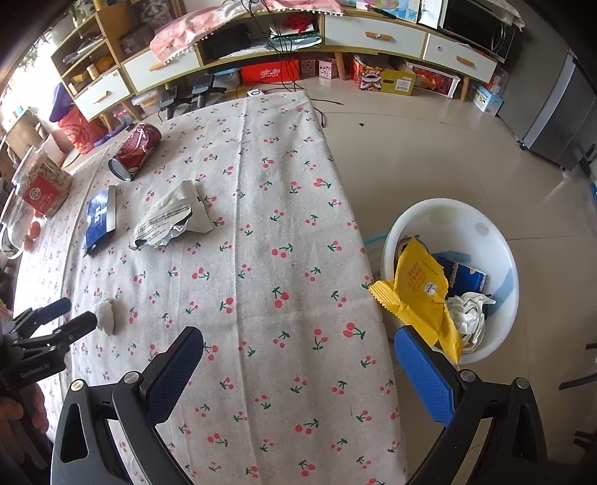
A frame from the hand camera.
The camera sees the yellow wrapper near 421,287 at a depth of 20.1 centimetres.
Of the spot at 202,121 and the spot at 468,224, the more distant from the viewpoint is the spot at 202,121.
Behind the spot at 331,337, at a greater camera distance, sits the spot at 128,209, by 5.8 centimetres.
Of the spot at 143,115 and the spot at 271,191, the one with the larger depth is the spot at 143,115.
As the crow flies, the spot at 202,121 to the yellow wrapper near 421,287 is 37.2 centimetres.
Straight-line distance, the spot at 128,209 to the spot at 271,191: 19.9 centimetres.
